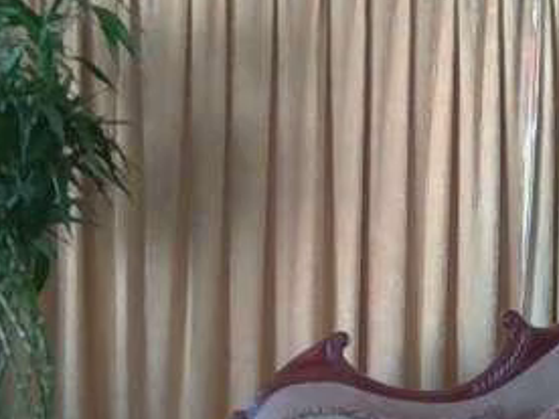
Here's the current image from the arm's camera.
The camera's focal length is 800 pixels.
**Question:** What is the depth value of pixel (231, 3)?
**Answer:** Roughly 3217 mm

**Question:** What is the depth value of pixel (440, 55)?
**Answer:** Roughly 3113 mm

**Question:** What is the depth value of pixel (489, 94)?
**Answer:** Roughly 3066 mm

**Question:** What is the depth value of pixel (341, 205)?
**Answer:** Roughly 3110 mm

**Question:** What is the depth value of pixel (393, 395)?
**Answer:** Roughly 2472 mm

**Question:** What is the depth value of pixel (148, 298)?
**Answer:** Roughly 3149 mm

